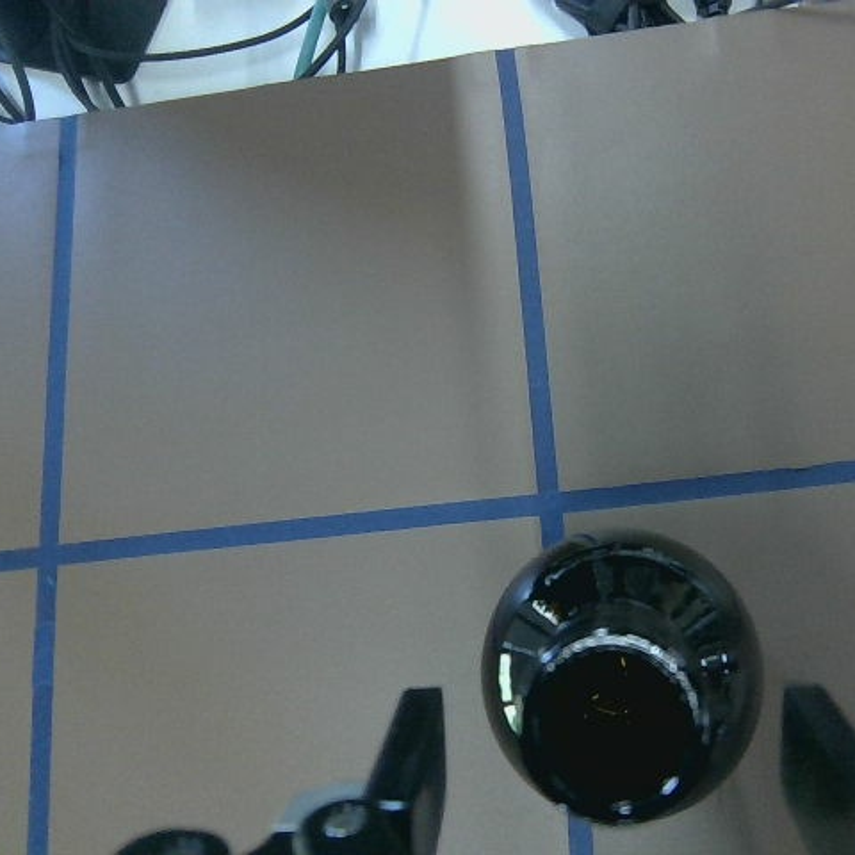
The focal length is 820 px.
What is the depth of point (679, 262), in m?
0.40
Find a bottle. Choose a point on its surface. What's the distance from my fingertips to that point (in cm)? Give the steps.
Where the fingertips would meet: pixel (609, 726), depth ≈ 16.0 cm
Bottle: pixel (622, 668), depth ≈ 11.7 cm
Ahead = object depth − fingertip depth = 11.7 − 16.0 = -4.3 cm
Right of the fingertips ≈ -0.1 cm
Down from the fingertips ≈ -2.4 cm
Straight-line distance = √(ahead² + right² + down²) = √((-4.3)² + (-0.1)² + (-2.4)²) = 4.9 cm
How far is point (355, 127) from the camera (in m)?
0.43
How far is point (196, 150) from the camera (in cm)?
43.4
